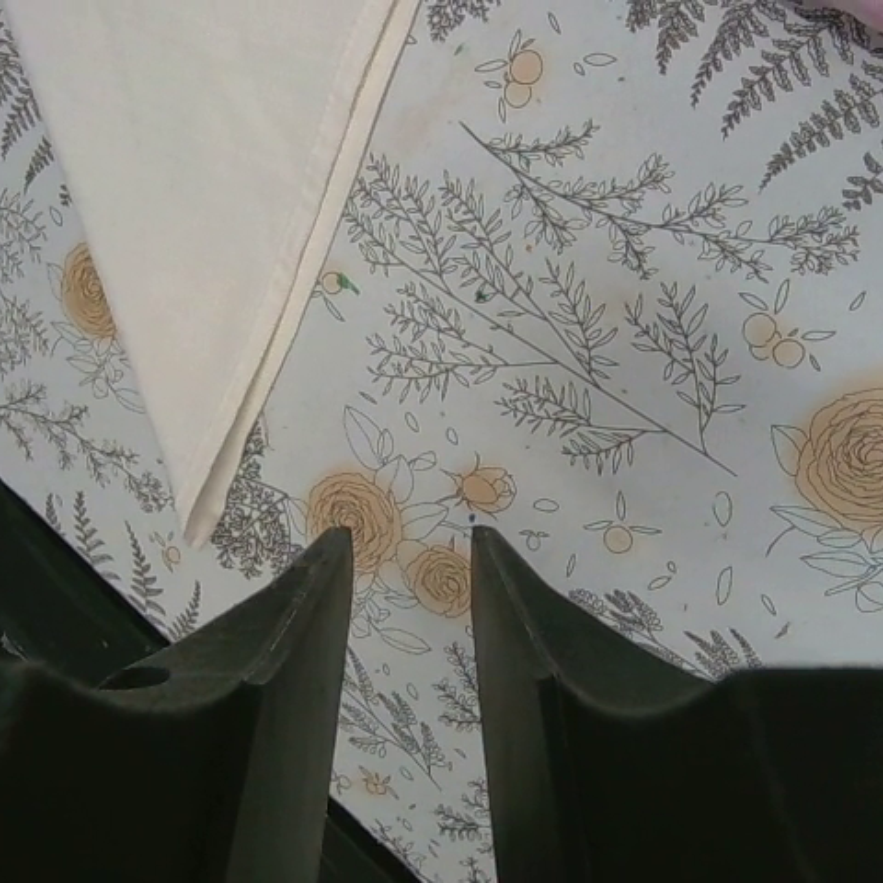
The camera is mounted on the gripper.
What's the sideways correction so the jaws line up with the napkin seen at (208, 120)?
7.5 cm to the left
Tell me how far into the scene the napkin seen at (208, 120) sits, measured from the camera.
26.3 cm
